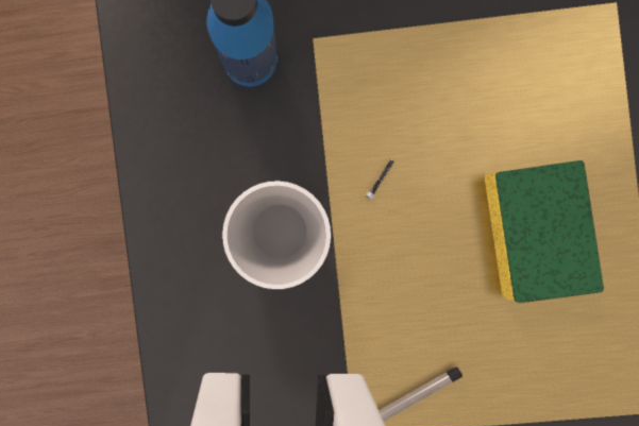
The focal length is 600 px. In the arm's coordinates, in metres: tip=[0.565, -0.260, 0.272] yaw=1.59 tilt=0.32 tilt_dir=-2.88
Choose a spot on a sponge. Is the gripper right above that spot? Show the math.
Sponge: at (543, 232)
Going straight down, the gripper lands at: (289, 281)
Offset right in the picture ≈ 0.205 m
Offset up in the picture ≈ 0.036 m
Picture right, in the arm's axes = (cos(yaw), sin(yaw)) = (cos(1.59), sin(1.59)) = (-0.019, 1.000)
Picture up, in the arm's axes = (-sin(yaw), cos(yaw)) = (-1.000, -0.019)
Move = offset right × picture right + offset up × picture up = 0.205 × (-0.019, 1.000) + 0.036 × (-1.000, -0.019) = (-0.040, 0.204) m
Goal = tip + move = (0.565, -0.260) + (-0.040, 0.204) = (0.525, -0.056) m
Length of the move = √((-0.040)² + 0.204²) = 0.208 m
Lined up (within 0.02 m)? 0.208 ≥ 0.02, so no
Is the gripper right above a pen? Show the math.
Pen: at (420, 393)
Going straight down, the gripper lands at: (289, 281)
Offset right in the picture ≈ 0.113 m
Offset up in the picture ≈ -0.104 m
Picture right, in the arm's axes = (cos(yaw), sin(yaw)) = (cos(1.59), sin(1.59)) = (-0.019, 1.000)
Picture up, in the arm's axes = (-sin(yaw), cos(yaw)) = (-1.000, -0.019)
Move = offset right × picture right + offset up × picture up = 0.113 × (-0.019, 1.000) + (-0.104) × (-1.000, -0.019) = (0.102, 0.115) m
Goal = tip + move = (0.565, -0.260) + (0.102, 0.115) = (0.667, -0.145) m
Length of the move = √(0.102² + 0.115²) = 0.154 m
Lined up (within 0.02 m)? 0.154 ≥ 0.02, so no
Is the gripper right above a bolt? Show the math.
Bolt: at (380, 180)
Going straight down, the gripper lands at: (289, 281)
Offset right in the picture ≈ 0.078 m
Offset up in the picture ≈ 0.080 m
Picture right, in the arm's axes = (cos(yaw), sin(yaw)) = (cos(1.59), sin(1.59)) = (-0.019, 1.000)
Picture up, in the arm's axes = (-sin(yaw), cos(yaw)) = (-1.000, -0.019)
Move = offset right × picture right + offset up × picture up = 0.078 × (-0.019, 1.000) + 0.080 × (-1.000, -0.019) = (-0.081, 0.076) m
Goal = tip + move = (0.565, -0.260) + (-0.081, 0.076) = (0.484, -0.184) m
Length of the move = √((-0.081)² + 0.076²) = 0.111 m
Lined up (within 0.02 m)? 0.111 ≥ 0.02, so no
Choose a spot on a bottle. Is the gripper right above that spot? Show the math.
Bottle: at (242, 30)
Going straight down, the gripper lands at: (289, 281)
Offset right in the picture ≈ -0.034 m
Offset up in the picture ≈ 0.173 m
Picture right, in the arm's axes = (cos(yaw), sin(yaw)) = (cos(1.59), sin(1.59)) = (-0.019, 1.000)
Picture up, in the arm's axes = (-sin(yaw), cos(yaw)) = (-1.000, -0.019)
Move = offset right × picture right + offset up × picture up = -0.034 × (-0.019, 1.000) + 0.173 × (-1.000, -0.019) = (-0.172, -0.037) m
Goal = tip + move = (0.565, -0.260) + (-0.172, -0.037) = (0.393, -0.297) m
Length of the move = √((-0.172)² + (-0.037)²) = 0.176 m
Lined up (within 0.02 m)? 0.176 ≥ 0.02, so no
